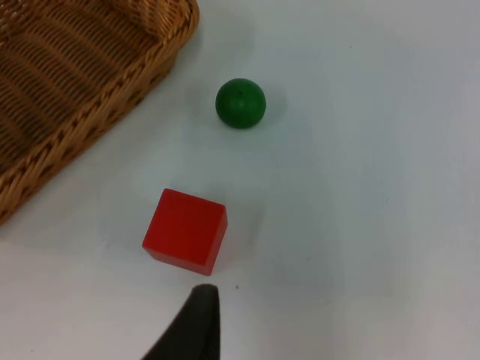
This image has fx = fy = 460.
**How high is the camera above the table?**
37cm

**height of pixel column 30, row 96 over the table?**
2cm

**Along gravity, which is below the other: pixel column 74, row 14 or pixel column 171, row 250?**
pixel column 74, row 14

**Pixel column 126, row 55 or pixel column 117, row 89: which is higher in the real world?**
pixel column 117, row 89

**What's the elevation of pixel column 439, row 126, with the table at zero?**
0cm

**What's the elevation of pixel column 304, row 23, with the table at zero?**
0cm

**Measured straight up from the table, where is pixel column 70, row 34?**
2cm

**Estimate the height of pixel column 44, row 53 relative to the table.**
2cm

